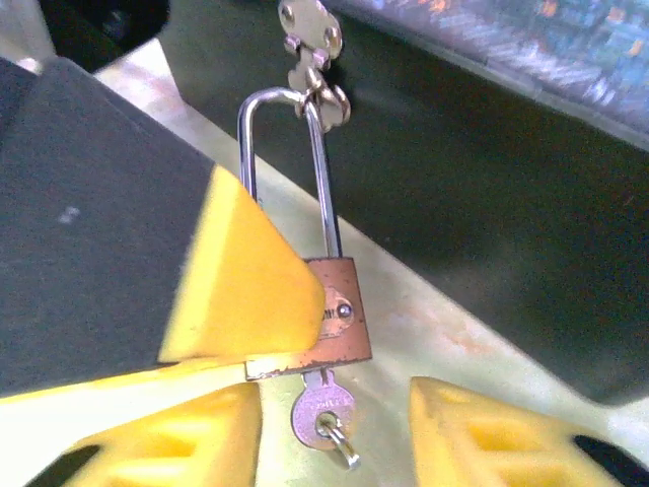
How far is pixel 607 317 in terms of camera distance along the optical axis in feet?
0.300

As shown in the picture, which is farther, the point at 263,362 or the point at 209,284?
the point at 263,362

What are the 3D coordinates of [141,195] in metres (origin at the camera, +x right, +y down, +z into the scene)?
(-0.030, -0.008, 0.062)

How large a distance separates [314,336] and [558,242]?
0.059m

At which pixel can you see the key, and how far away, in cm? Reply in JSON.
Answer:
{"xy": [322, 411], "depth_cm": 9.1}

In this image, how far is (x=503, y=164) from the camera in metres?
0.086

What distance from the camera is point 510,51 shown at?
3.08 inches

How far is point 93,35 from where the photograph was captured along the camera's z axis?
10.5 centimetres

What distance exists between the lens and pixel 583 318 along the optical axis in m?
0.098

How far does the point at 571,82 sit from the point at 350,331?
6.7cm

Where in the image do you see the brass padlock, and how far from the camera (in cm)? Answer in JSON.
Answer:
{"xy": [340, 320], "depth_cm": 9.1}

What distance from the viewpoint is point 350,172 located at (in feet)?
0.441

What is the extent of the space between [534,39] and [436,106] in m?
0.023

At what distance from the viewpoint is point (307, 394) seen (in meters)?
0.091

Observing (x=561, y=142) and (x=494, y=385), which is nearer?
(x=561, y=142)

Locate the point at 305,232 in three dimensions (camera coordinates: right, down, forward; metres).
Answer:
(-0.009, -0.005, 0.160)

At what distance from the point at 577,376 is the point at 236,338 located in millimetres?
104

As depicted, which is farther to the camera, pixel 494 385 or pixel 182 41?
pixel 182 41

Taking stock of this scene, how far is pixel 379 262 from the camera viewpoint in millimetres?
151
